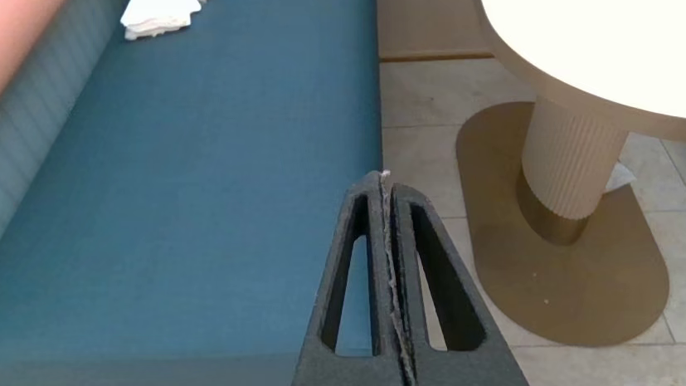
From this vantage point, how far off is the spot at (560, 119) in inches?
Looks like 39.8 in.
Seen from the camera, which is farther off, the spot at (29, 187) or the spot at (243, 297)?
The spot at (29, 187) is deeper.
farther from camera: the spot at (520, 95) or the spot at (583, 378)?
The more distant is the spot at (520, 95).
please estimate depth for the spot at (415, 119)
[inches]
I'd estimate 59.1 in.
